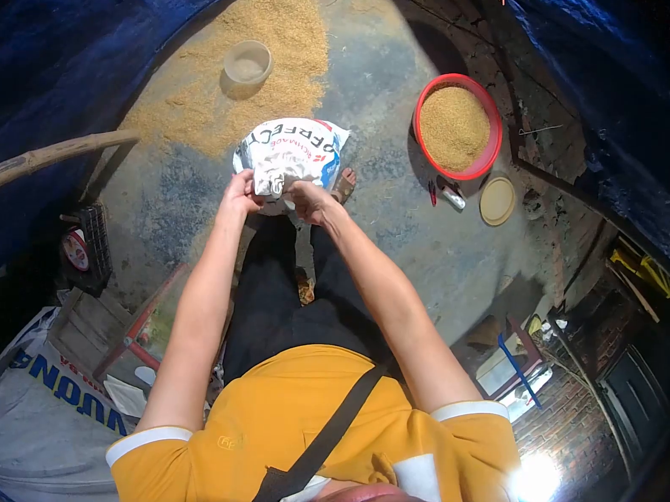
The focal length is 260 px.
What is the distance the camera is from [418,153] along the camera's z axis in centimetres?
108.3

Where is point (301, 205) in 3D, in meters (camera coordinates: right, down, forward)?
(-0.066, -0.089, 0.503)

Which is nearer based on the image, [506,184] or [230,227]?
[230,227]

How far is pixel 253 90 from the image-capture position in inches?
33.07

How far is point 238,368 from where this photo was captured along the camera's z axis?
40.1 cm

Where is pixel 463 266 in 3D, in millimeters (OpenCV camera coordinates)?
(744, 88, 1378)

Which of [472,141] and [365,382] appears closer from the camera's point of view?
[365,382]

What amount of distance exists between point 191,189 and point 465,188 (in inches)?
50.93

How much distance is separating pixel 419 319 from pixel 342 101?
925 mm

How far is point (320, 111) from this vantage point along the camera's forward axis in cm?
94.3

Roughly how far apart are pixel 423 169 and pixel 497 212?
21.01 inches

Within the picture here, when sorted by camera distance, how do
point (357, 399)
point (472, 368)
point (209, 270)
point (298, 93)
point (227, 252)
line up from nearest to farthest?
point (357, 399) → point (209, 270) → point (227, 252) → point (298, 93) → point (472, 368)

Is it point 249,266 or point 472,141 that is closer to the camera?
point 249,266

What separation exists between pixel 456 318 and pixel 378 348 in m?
1.394

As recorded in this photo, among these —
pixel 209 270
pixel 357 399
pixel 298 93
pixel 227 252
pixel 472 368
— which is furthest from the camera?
pixel 472 368

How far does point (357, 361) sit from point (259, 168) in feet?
1.202

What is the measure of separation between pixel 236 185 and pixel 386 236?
35.78 inches

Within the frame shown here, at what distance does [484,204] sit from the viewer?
3.983ft

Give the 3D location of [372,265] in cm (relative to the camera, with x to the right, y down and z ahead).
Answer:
(5.4, 2.1, 37.6)

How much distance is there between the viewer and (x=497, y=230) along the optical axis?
4.328ft

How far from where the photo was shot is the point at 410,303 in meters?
0.334

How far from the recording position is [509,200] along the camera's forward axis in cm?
122.1

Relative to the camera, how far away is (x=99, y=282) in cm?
104.0
